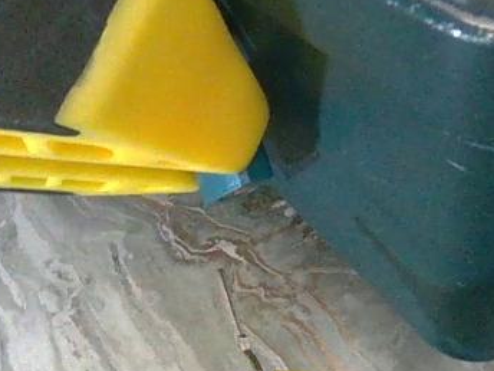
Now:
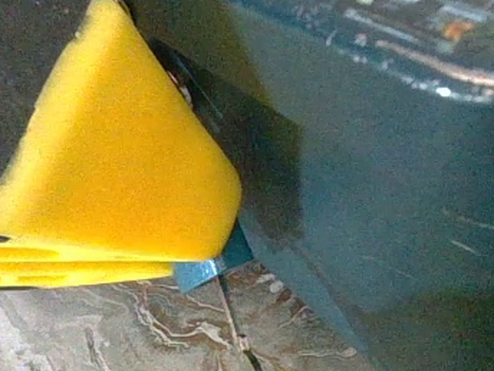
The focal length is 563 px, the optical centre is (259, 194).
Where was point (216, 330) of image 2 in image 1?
[233, 247]
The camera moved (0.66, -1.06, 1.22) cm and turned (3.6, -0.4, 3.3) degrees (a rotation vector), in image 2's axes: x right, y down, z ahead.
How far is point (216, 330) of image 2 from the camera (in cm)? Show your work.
Same point in image 1: (233, 247)
Lens distortion: small
With the camera's turn undone = (233, 247) rotated by (-3.6, 0.4, -3.3) degrees = (241, 284)
Disparity in y = 284 - 330 = -46 px
Pixels from centre = 284 - 194 = 90 px
Depth = (focal length · move down - pixels from centre · move ahead) / disparity = (563 · (-1.06) - 90 · 1.22) / (-46) = (-596.78 - 109.8) / (-46) = -706.58 / (-46) = 15.4 cm
